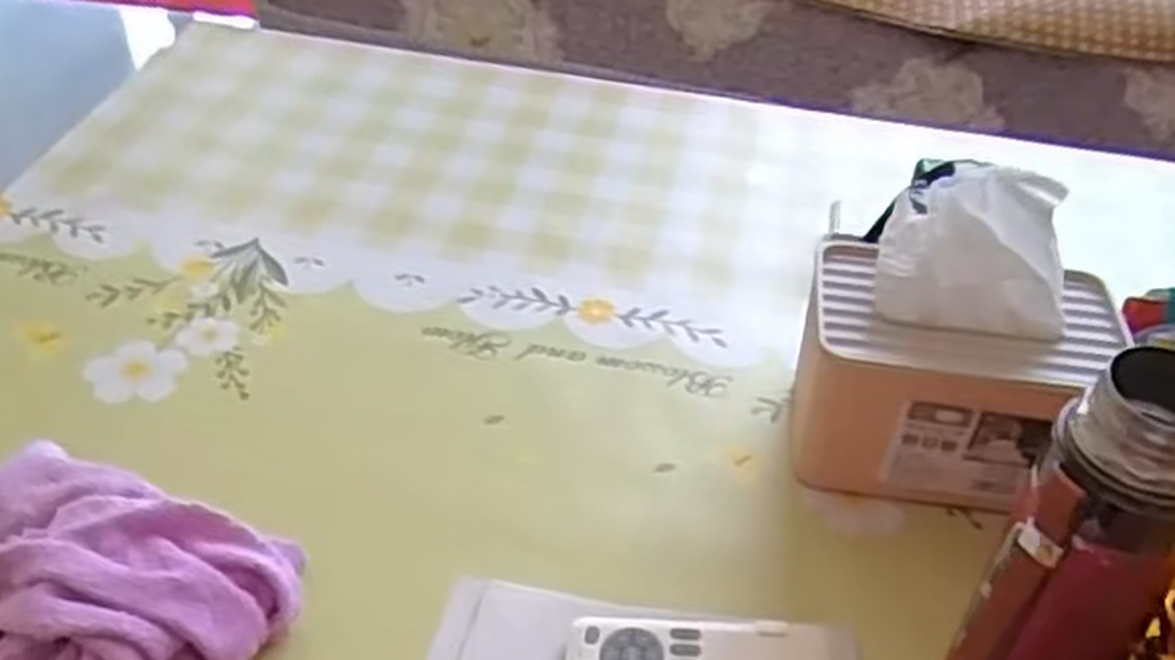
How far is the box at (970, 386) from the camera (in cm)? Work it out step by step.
Endpoints: (961, 159), (961, 508)
Physical size ≈ 19.3 cm
Apparent size = 508 - 159 = 349 px
Focal length ≈ 1100 px
Depth = focal length × physical size / apparent size = 1100 × 19.3 / 349 = 60.8 cm
